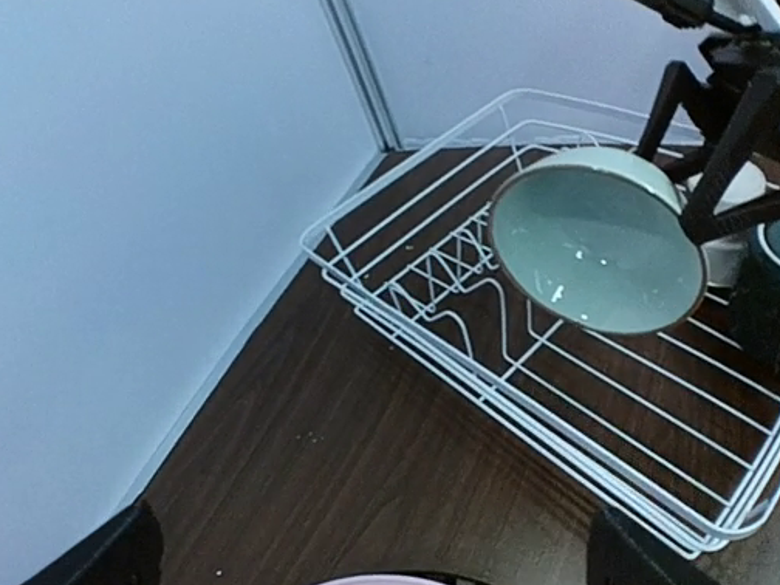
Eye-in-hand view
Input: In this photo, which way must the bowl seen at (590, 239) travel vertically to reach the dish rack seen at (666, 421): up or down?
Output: down
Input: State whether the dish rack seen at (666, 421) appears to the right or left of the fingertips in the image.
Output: right
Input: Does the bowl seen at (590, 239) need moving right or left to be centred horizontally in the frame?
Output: left
